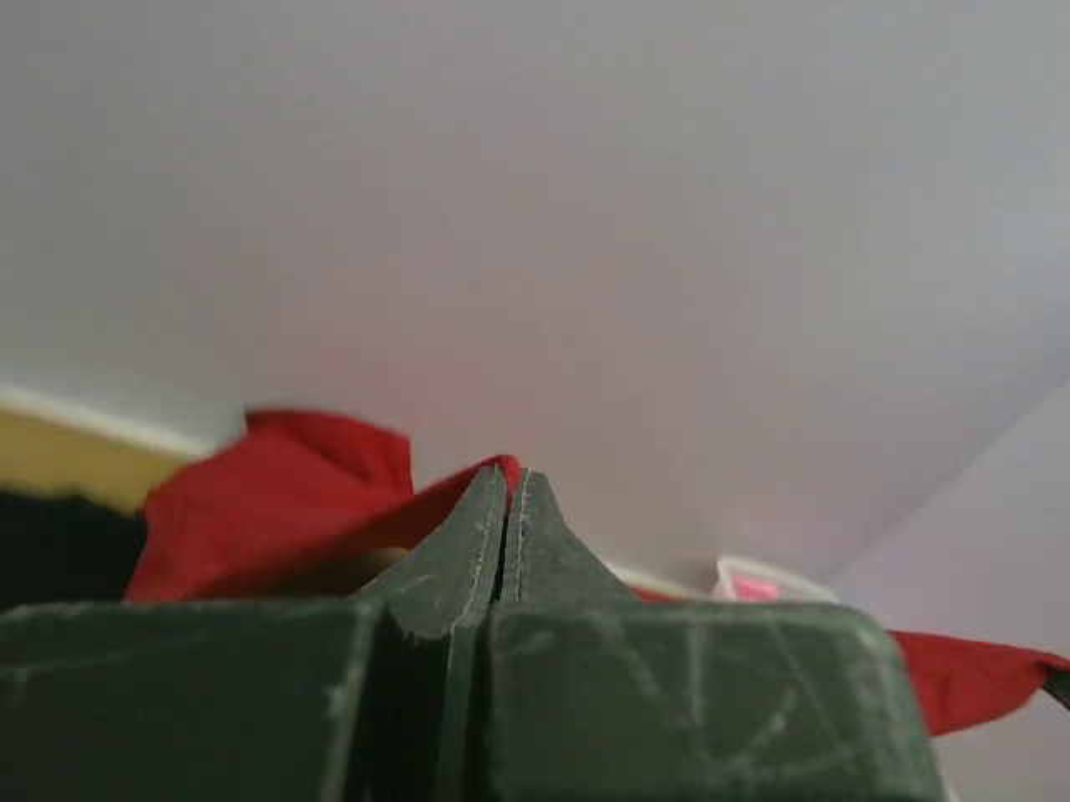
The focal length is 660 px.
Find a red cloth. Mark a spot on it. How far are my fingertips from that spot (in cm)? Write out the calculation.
Where the fingertips would meet: at (513, 481), depth ≈ 14.9 cm
Red cloth: at (972, 684), depth ≈ 43.8 cm
Forward = object depth - fingertip depth = 43.8 - 14.9 = 28.9 cm
Right of the fingertips ≈ 29.9 cm
Down from the fingertips ≈ 16.9 cm
Distance = √(forward² + right² + down²) = √(28.9² + 29.9² + 16.9²) = 44.9 cm
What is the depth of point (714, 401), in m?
0.790
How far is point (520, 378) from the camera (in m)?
0.734
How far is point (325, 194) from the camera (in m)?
0.581
